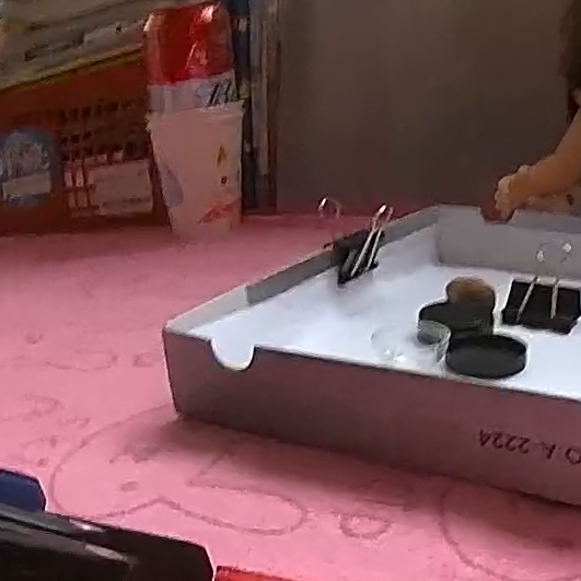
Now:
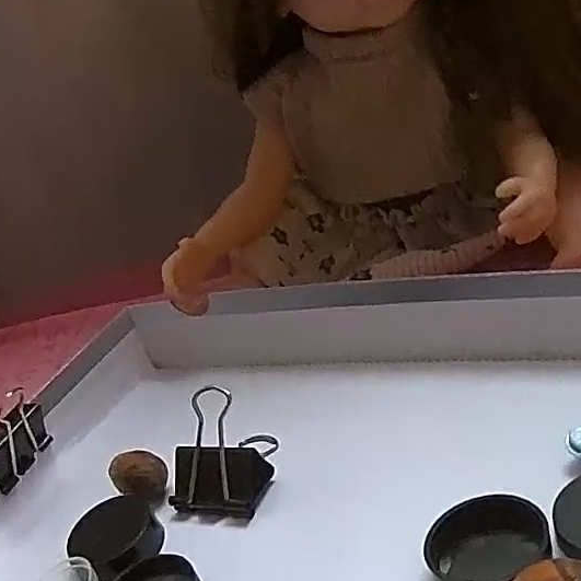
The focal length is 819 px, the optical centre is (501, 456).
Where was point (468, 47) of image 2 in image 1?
out of view
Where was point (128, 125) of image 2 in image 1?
[450, 92]
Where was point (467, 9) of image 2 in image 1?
out of view
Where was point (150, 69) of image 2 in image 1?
[483, 57]
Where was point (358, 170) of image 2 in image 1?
out of view
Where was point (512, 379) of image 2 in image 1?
out of view
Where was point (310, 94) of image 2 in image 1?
out of view
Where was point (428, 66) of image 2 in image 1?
out of view
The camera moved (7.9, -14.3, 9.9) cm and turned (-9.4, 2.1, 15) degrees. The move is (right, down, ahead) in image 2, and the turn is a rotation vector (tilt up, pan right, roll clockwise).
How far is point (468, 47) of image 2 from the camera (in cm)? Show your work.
In image 1: out of view, so can't triangulate
Depth ≈ 31.8 cm
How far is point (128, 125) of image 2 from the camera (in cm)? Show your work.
In image 1: (450, 92)
Lens distortion: too large to triangulate
Depth ≈ 41.1 cm
